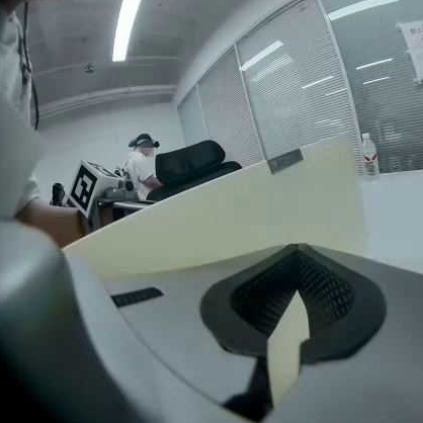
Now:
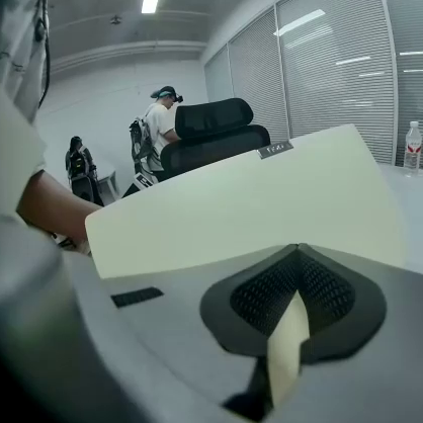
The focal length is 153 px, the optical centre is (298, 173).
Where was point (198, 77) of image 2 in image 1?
[173, 118]
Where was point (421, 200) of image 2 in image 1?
[384, 201]
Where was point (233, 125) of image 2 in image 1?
[208, 166]
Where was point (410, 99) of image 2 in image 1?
[368, 110]
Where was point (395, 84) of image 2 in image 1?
[350, 100]
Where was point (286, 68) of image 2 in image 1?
[253, 101]
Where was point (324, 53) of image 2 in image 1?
[287, 79]
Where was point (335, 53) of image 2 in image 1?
[298, 78]
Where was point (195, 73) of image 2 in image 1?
[169, 115]
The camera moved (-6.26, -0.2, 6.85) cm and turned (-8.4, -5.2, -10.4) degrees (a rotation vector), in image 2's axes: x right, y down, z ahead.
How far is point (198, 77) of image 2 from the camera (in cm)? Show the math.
In image 1: (173, 118)
Lens distortion: too large to triangulate
Depth by eye ~ 243.0 cm
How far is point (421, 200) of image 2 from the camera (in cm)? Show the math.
In image 1: (384, 201)
Lens distortion: too large to triangulate
Depth by eye ~ 40.1 cm
